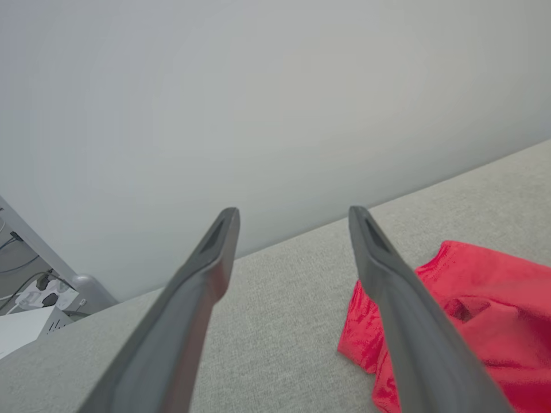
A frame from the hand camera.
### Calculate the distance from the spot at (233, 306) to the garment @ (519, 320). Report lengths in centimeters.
22.8

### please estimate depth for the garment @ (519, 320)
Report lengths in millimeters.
172

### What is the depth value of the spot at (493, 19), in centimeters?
42.7

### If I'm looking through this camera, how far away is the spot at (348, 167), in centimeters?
53.8

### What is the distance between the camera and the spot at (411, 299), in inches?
2.7

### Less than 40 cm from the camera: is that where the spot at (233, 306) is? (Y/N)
Y

